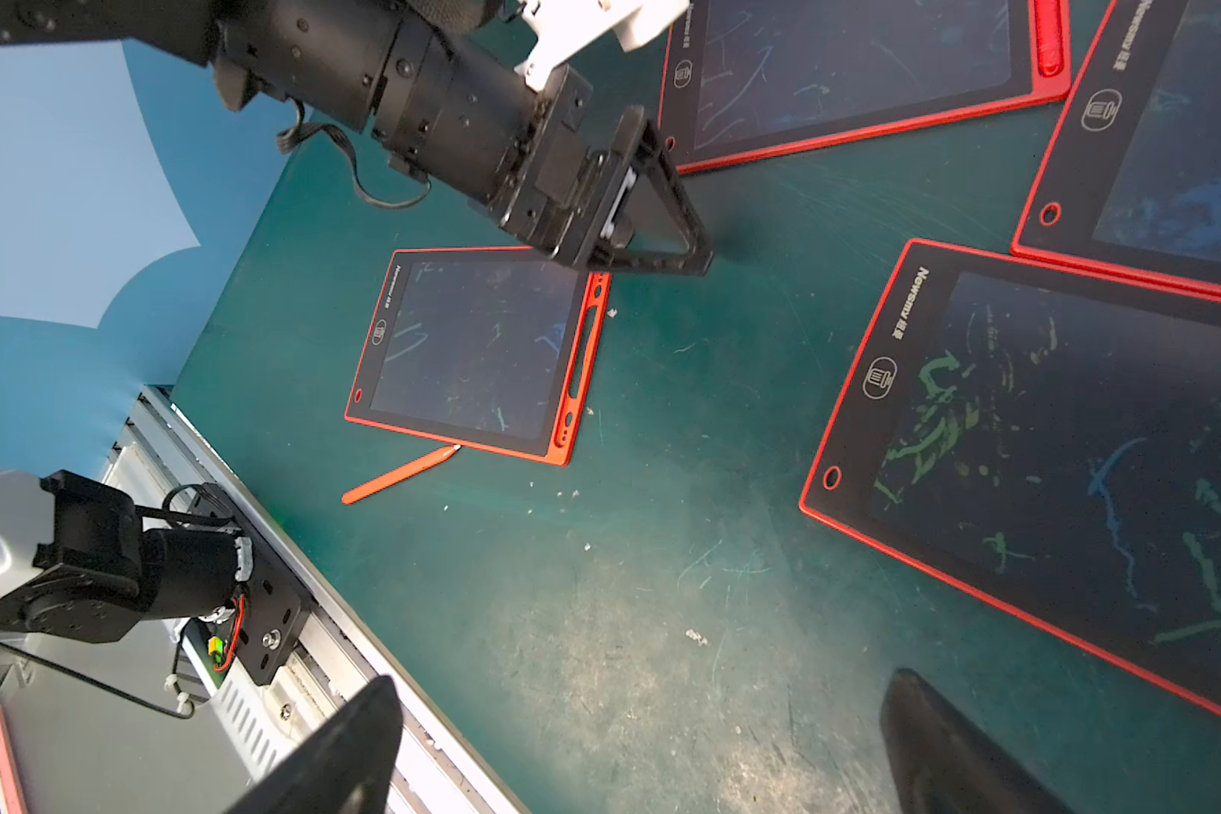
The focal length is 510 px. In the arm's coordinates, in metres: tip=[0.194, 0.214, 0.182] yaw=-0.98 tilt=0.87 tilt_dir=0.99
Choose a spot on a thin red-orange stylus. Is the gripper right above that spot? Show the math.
Thin red-orange stylus: at (401, 473)
Where the gripper would land: (790, 648)
Error right in the image ≈ -0.274 m
Error up in the image ≈ 0.104 m
Image right, in the arm's axes = (cos(yaw), sin(yaw)) = (cos(-0.98), sin(-0.98)) = (0.557, -0.830)
Image up, in the arm's axes = (-sin(yaw), cos(yaw)) = (0.830, 0.557)
Move = error right × image right + error up × image up = -0.274 × (0.557, -0.830) + 0.104 × (0.830, 0.557) = (-0.066, 0.285) m
New position = tip + move = (0.194, 0.214) + (-0.066, 0.285) = (0.128, 0.499) m
Length of the move = √((-0.066)² + 0.285²) = 0.293 m
Lined up (within 0.02 m)? 0.293 ≥ 0.02, so no
